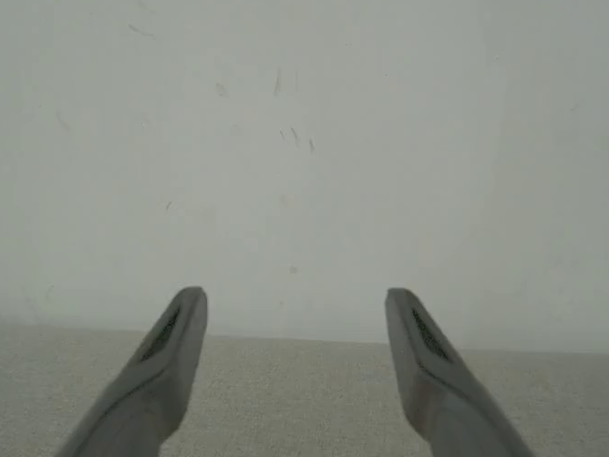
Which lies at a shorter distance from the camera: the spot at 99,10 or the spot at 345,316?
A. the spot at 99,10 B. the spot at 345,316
A. the spot at 99,10
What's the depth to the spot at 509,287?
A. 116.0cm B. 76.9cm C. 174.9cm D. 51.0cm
D. 51.0cm
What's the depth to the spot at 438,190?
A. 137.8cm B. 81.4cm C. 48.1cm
C. 48.1cm
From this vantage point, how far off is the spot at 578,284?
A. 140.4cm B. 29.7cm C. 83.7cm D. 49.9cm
D. 49.9cm
